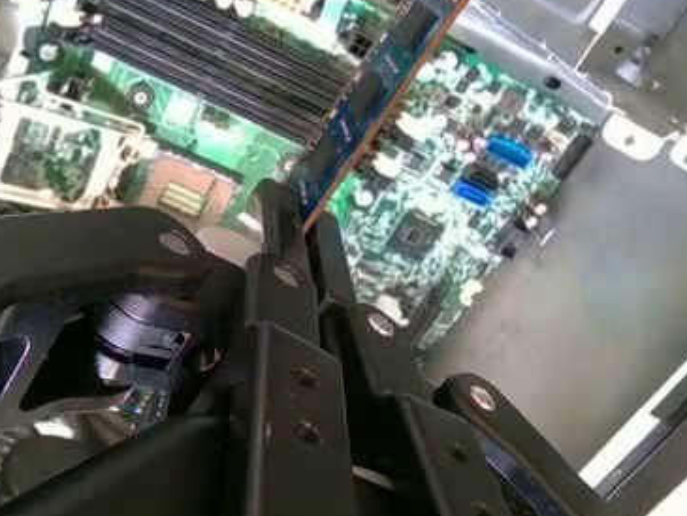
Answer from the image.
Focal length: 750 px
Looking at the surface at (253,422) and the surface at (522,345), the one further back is the surface at (522,345).
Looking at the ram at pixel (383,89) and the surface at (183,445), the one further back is the ram at pixel (383,89).
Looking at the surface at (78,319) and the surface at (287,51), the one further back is the surface at (287,51).
